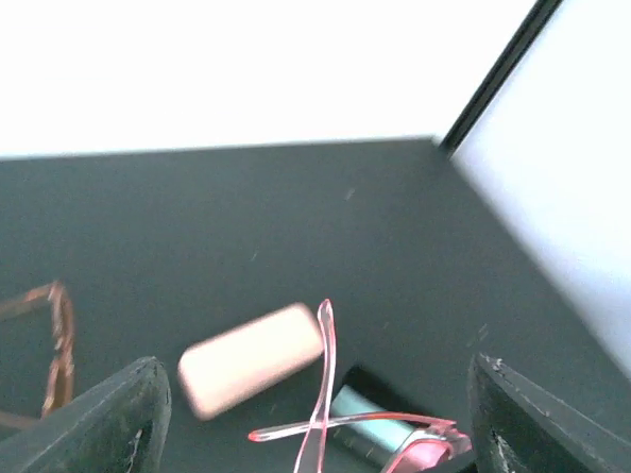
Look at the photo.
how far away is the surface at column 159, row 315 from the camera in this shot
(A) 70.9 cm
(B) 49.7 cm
B

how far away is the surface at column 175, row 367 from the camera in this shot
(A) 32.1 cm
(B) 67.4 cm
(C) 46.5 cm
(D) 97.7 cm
C

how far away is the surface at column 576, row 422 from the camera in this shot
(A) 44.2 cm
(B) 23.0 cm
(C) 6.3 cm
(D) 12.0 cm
C

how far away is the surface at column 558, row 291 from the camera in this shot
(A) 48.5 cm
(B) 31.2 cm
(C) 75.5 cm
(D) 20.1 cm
C

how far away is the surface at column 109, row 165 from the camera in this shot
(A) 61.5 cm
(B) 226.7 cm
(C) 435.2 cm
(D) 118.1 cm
A

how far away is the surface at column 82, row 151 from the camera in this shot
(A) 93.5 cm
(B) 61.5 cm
B

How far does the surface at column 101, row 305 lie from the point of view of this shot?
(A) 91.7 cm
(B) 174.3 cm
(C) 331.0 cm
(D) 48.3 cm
D

